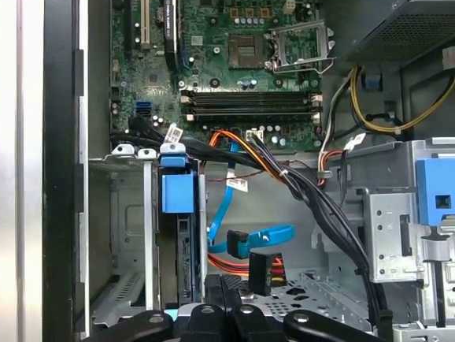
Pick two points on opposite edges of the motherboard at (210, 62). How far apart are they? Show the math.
Real size ≈ 24.3 cm
Edge pixels: (111, 62), (326, 64)
Size in pixels = √((326 - 111)² + (64 - 62)²) = 215 px
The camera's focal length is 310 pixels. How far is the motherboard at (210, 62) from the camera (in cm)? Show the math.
Distance from the camera = focal length × real size / size in pixels = 310 × 24.3 / 215 = 35.0 cm
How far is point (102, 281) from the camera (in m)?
0.295
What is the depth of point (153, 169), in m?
0.221
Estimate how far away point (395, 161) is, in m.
0.237
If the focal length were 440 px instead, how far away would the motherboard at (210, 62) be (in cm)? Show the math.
Distance from the camera = focal length × real size / size in pixels = 440 × 24.3 / 215 = 49.7 cm
